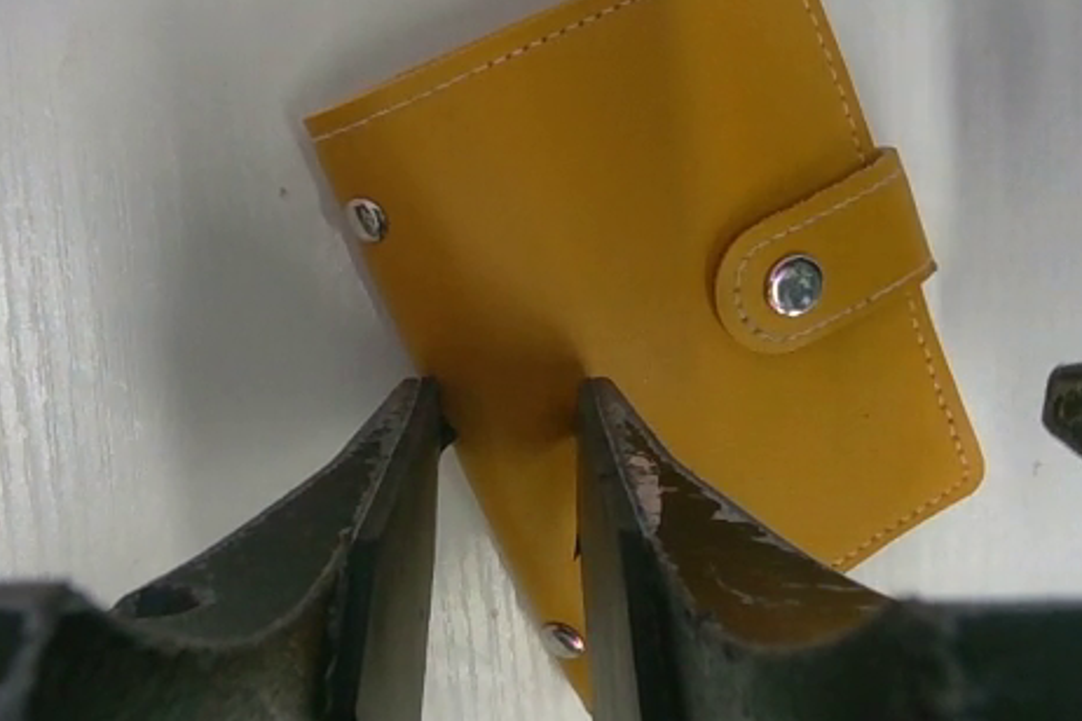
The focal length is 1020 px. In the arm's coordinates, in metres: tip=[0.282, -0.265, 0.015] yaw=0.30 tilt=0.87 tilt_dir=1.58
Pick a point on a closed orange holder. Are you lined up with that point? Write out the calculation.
Closed orange holder: pixel (645, 272)
Where the gripper would land if it went straight down: (506, 400)
Gap right in the picture ≈ 0.020 m
Gap up in the picture ≈ 0.019 m
Picture right, in the arm's axes = (cos(yaw), sin(yaw)) = (cos(0.30), sin(0.30)) = (0.955, 0.296)
Picture up, in the arm's axes = (-sin(yaw), cos(yaw)) = (-0.296, 0.955)
Move = gap right × picture right + gap up × picture up = 0.020 × (0.955, 0.296) + 0.019 × (-0.296, 0.955) = (0.013, 0.024) m
New position = tip + move = (0.282, -0.265) + (0.013, 0.024) = (0.295, -0.241) m
Distance to move = √(0.013² + 0.024²) = 0.027 m
Lined up (within 0.02 m)? 0.027 ≥ 0.02, so no
